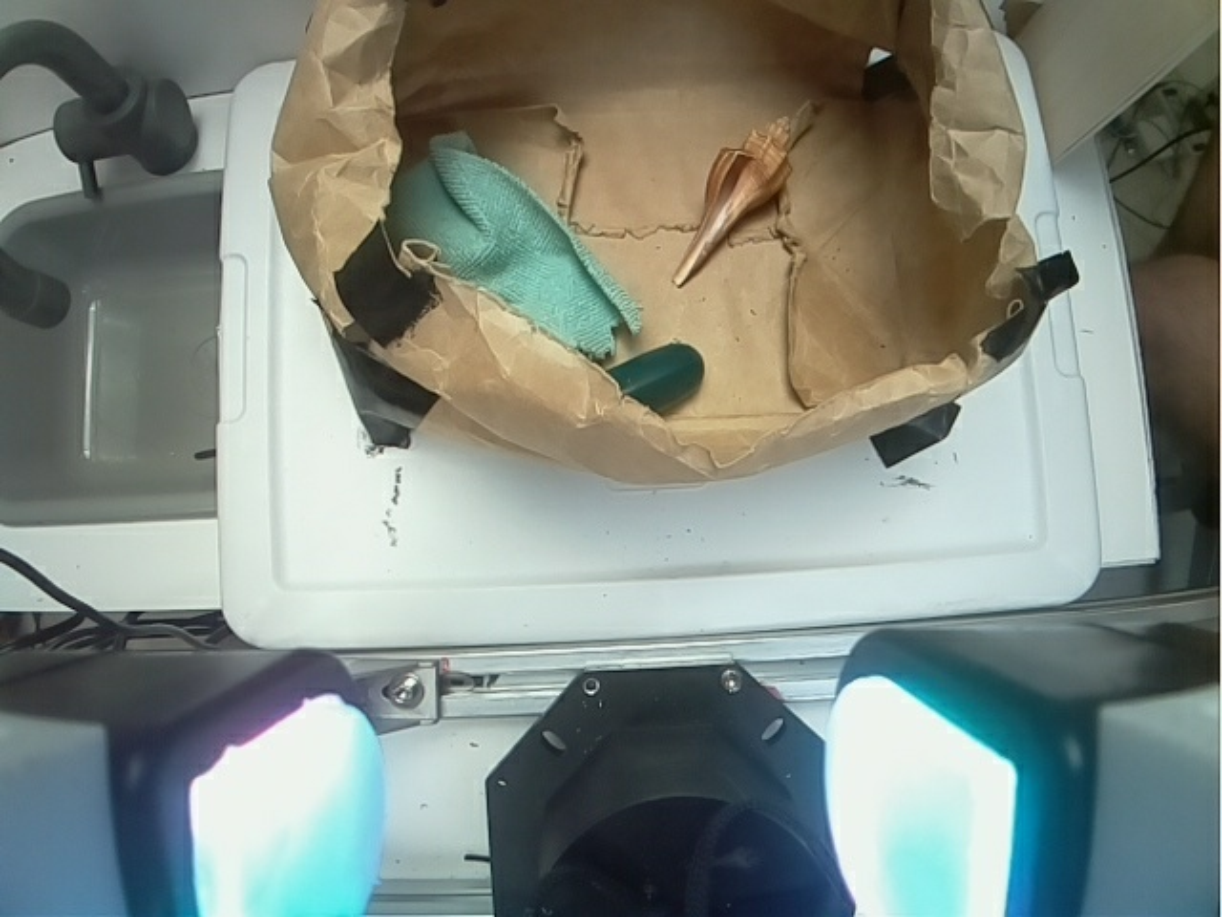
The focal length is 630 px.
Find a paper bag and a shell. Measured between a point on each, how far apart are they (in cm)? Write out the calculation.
Paper bag: pixel (631, 430), depth ≈ 16.6 cm
Shell: pixel (743, 190), depth ≈ 28.0 cm
Difference in the image plane ≈ 13.0 cm
Depth difference = 28.0 - 16.6 = 11.4 cm
Total distance = sqrt(difference in the image plane^2 + depth difference^2) = sqrt(13.0^2 + 11.4^2) = 17.3 cm
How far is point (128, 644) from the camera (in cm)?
29.9
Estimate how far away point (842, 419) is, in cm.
17.0
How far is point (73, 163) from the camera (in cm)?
32.8
